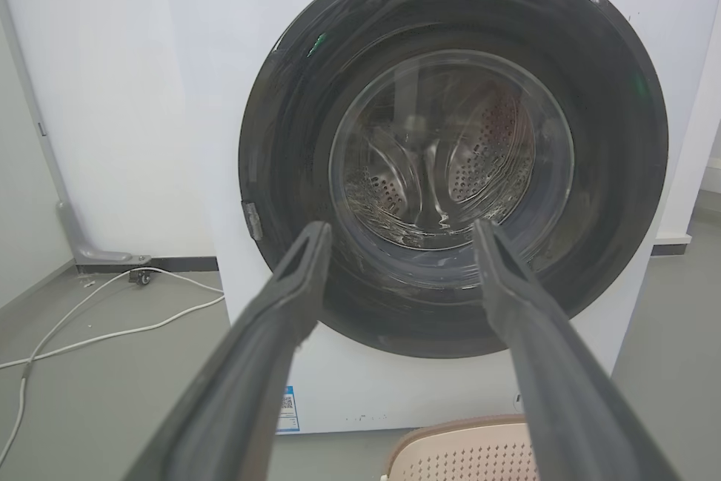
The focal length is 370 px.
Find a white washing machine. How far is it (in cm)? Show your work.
Pixel: (429, 90)
Endpoints: (206, 192), (665, 192)
Size in pixels = 665 - 206 = 459 px
True size: about 54.5 cm
Distance = focal length * true size / size in pixels = 370 * 54.5 / 459 = 43.9 cm
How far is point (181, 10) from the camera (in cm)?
36.0
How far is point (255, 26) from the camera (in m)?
0.37
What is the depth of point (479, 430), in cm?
51.4
